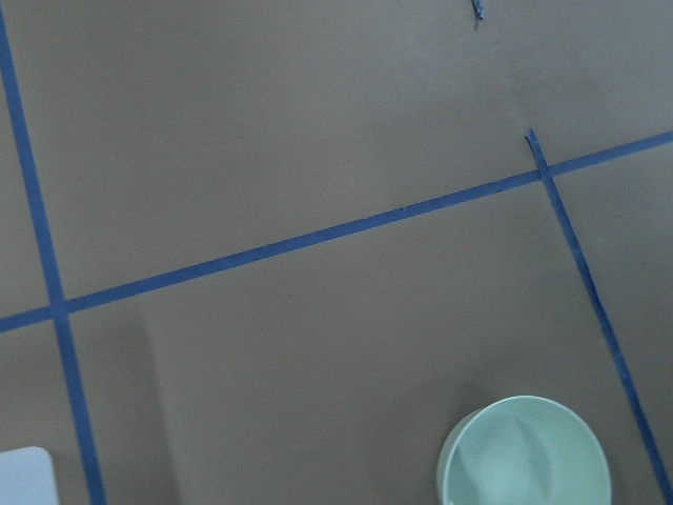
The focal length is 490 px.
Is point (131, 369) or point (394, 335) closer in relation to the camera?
point (131, 369)

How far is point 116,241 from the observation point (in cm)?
36.0

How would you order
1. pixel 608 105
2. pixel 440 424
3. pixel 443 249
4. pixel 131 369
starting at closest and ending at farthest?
pixel 131 369
pixel 440 424
pixel 443 249
pixel 608 105

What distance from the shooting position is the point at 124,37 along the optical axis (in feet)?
1.290

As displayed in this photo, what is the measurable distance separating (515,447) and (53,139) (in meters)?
0.421

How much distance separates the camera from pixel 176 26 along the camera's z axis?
40.2 cm

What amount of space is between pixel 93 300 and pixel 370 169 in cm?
23.2

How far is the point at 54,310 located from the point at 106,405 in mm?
76

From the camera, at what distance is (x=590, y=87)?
0.449m

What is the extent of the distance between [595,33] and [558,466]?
1.282ft

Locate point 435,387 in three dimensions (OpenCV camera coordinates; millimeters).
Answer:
(75, 101, 372)

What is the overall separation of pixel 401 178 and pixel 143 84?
21.9cm

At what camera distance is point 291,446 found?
0.348 m

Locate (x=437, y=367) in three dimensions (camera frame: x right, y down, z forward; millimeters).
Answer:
(77, 86, 376)

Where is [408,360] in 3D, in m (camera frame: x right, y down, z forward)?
(0.055, 0.080, 0.373)

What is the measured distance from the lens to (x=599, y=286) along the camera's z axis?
409mm

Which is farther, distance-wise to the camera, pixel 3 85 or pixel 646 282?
pixel 646 282

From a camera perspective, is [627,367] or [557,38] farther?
[557,38]

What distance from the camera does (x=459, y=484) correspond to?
1.179 ft

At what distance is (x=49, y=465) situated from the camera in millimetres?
319

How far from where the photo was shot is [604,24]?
0.467m

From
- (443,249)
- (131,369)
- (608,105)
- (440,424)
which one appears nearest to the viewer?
(131,369)

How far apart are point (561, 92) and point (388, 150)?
0.577ft
